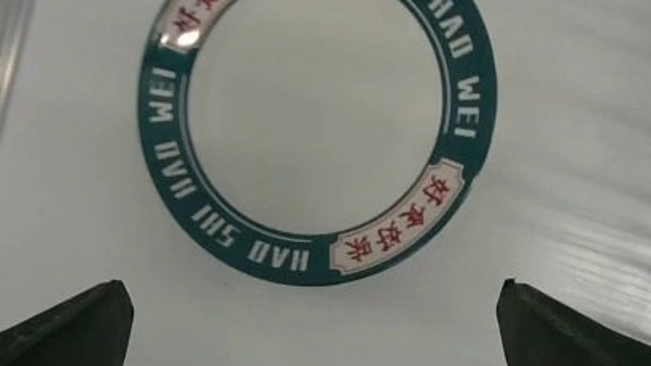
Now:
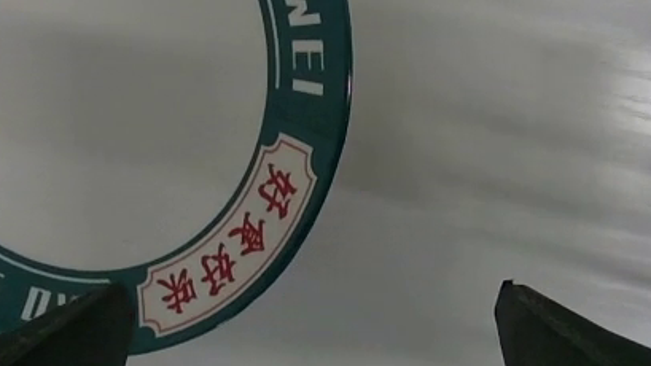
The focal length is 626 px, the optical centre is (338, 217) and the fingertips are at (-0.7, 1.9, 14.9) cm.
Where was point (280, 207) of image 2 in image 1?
[437, 200]
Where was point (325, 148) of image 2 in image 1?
[473, 166]
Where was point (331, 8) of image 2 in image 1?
[488, 91]
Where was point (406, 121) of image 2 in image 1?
[519, 161]
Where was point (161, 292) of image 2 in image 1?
[346, 249]
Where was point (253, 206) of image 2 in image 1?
[418, 199]
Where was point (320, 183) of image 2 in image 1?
[465, 187]
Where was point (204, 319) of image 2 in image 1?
[376, 265]
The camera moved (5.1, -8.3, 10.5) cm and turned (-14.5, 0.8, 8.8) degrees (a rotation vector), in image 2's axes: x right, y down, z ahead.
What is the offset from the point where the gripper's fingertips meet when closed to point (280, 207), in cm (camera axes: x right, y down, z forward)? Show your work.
Same point in image 1: (437, 200)
Lens distortion: small
With the camera's turn undone = (437, 200) rotated by (14.5, -0.8, -8.8) degrees = (416, 22)
Parallax in y = 22 - 207 = -185 px
Pixels from centre = 22 - 217 = -195 px
Depth = (focal length * move down - pixels from centre * move ahead) / parallax = (626 * (-8.3) - (-195) * 10.5) / (-185) = (-5195.8 - (-2047.5)) / (-185) = -3148.3 / (-185) = 17.0 cm
Right of the camera = (x - centre x) * depth / focal length = (280 - 338) * 17.0 / 626 = -1.6 cm
Down from the camera = (y - centre y) * depth / focal length = (207 - 217) * 17.0 / 626 = -0.3 cm
Offset = (right, down, depth) - fingertips = (-1.6, -0.3, 17.0) - (-0.7, 1.9, 14.9) = (-0.9, -2.2, 2.1) cm
Between the fingers? no
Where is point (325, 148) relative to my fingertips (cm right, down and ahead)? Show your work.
Same point in image 1: (473, 166)
Lens distortion: small
With the camera's turn undone = (473, 166) rotated by (14.5, -0.8, -8.8) degrees = (449, -21)
Parallax in y = -21 - 148 = -169 px
Pixels from centre = -21 - 217 = -238 px
Depth = (focal length * move down - pixels from centre * move ahead) / parallax = (626 * (-8.3) - (-238) * 10.5) / (-169) = (-5195.8 - (-2499)) / (-169) = -2696.8 / (-169) = 16.0 cm
Right of the camera = (x - centre x) * depth / focal length = (325 - 338) * 16.0 / 626 = -0.3 cm
Down from the camera = (y - centre y) * depth / focal length = (148 - 217) * 16.0 / 626 = -1.8 cm
Offset = (right, down, depth) - fingertips = (-0.3, -1.8, 16.0) - (-0.7, 1.9, 14.9) = (0.4, -3.7, 1.1) cm
Between the fingers? no
